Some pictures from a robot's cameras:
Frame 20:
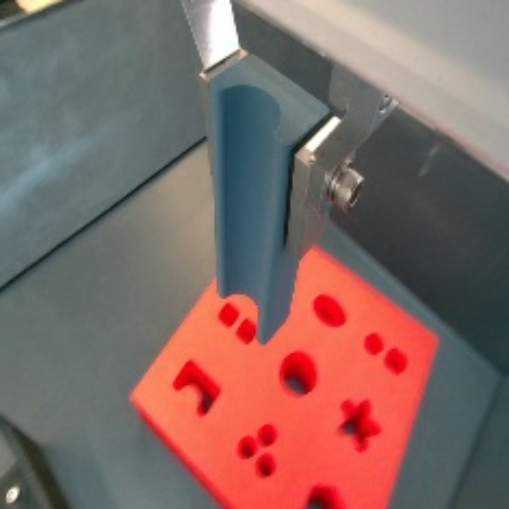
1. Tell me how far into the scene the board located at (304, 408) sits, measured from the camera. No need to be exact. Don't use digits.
three hundred twenty-two millimetres
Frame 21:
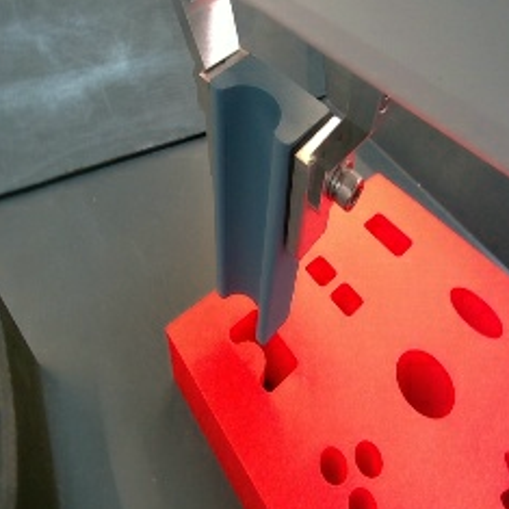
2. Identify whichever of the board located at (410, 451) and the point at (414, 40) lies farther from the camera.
the board located at (410, 451)
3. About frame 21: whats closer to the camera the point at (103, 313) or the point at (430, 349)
the point at (430, 349)
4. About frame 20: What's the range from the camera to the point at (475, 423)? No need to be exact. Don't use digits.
three hundred seventy-five millimetres
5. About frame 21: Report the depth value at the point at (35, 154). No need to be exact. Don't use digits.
three hundred forty-nine millimetres
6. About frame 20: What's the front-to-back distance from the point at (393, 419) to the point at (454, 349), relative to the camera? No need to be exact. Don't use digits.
ninety-four millimetres
